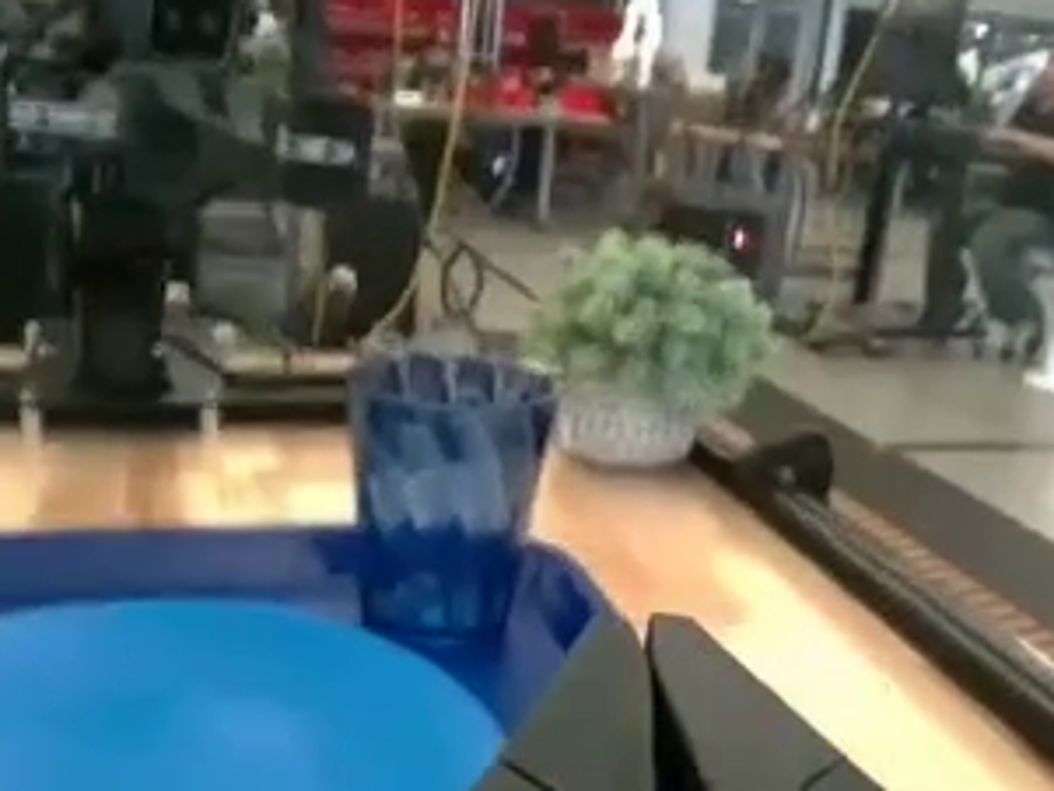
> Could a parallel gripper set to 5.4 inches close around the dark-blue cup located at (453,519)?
Yes
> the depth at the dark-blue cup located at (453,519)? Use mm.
450 millimetres
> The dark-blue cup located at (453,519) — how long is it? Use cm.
11.8 centimetres
